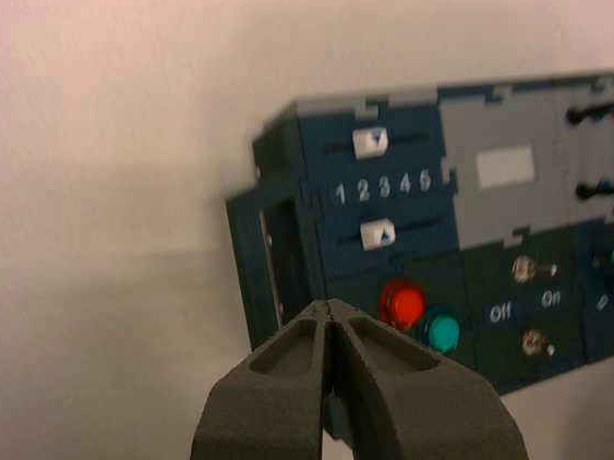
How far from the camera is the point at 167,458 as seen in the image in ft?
1.090

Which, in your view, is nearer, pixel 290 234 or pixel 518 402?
pixel 290 234

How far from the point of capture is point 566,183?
35.3cm

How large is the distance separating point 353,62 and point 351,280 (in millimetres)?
165

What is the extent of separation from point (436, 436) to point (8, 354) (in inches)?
12.11

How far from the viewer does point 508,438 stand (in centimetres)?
7.1

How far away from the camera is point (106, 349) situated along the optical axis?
31.2 centimetres

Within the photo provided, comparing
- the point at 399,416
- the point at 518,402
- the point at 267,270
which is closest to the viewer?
the point at 399,416

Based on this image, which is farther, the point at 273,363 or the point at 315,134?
the point at 315,134

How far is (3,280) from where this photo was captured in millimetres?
288

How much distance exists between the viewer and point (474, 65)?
383 mm

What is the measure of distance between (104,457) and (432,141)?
0.310 metres

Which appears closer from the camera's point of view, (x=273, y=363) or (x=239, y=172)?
(x=273, y=363)

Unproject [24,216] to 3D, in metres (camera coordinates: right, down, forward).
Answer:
(-0.176, -0.008, 0.289)

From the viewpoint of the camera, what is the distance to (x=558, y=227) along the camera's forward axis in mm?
350

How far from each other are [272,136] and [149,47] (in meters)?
0.100

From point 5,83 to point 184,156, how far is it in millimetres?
114

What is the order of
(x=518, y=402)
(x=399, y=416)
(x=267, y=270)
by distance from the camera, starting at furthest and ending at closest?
(x=518, y=402) → (x=267, y=270) → (x=399, y=416)

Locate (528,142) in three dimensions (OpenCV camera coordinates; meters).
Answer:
(0.159, -0.063, 0.343)

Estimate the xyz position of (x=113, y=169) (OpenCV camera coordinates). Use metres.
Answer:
(-0.125, -0.039, 0.303)

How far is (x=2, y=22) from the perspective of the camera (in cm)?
28.1

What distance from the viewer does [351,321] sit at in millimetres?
121

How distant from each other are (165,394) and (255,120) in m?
0.202
